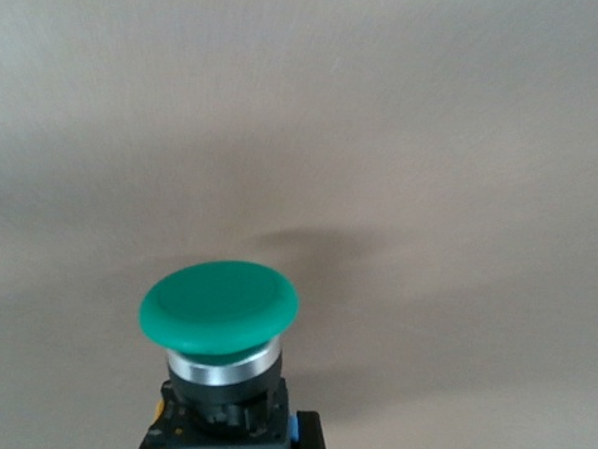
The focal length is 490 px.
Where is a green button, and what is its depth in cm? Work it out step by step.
Location: (218, 308)
Endpoints: (138, 313), (298, 303)
Size in the image = √((298 − 138)² + (313 − 303)²) = 160 px
Physical size ≈ 3.9 cm
Depth = focal length × physical size / size in the image = 490 × 3.9 / 160 = 11.9 cm
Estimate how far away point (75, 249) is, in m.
0.162
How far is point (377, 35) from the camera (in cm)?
13.5
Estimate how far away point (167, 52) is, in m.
0.137
